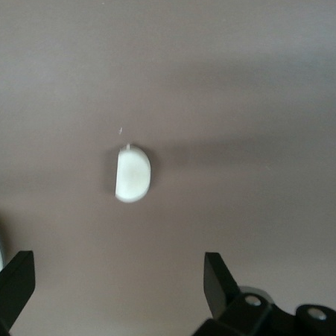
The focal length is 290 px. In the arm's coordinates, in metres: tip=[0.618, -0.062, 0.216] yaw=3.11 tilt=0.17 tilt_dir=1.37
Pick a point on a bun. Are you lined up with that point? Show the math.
Bun: pixel (132, 174)
Spot straight below the gripper: (132, 172)
Gap right in the image ~ 0.000 m
Gap up in the image ~ -0.002 m
Image right, in the arm's axes = (cos(yaw), sin(yaw)) = (cos(3.11), sin(3.11)) = (-1.000, 0.032)
Image up, in the arm's axes = (-sin(yaw), cos(yaw)) = (-0.032, -1.000)
Move = gap right * image right + gap up * image up = 0.000 * (-1.000, 0.032) + (-0.002) * (-0.032, -1.000) = (0.000, 0.002) m
New position = tip + move = (0.618, -0.062) + (0.000, 0.002) = (0.618, -0.060) m
Distance to move = sqrt(0.000**2 + 0.002**2) = 0.002 m
Lined up (within 0.02 m)? 0.002 < 0.02, so yes
